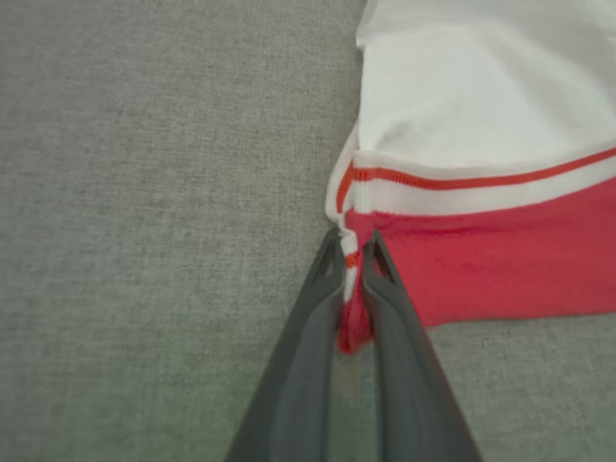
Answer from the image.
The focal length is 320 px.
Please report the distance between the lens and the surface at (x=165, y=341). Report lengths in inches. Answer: 3.5 in
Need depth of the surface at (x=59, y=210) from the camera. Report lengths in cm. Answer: 10.2 cm
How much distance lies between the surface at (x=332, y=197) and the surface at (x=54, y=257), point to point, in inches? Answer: 3.3 in
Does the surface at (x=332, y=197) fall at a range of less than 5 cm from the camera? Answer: no
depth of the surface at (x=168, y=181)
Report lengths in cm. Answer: 10.8 cm
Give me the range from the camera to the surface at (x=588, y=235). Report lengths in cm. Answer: 10.9 cm
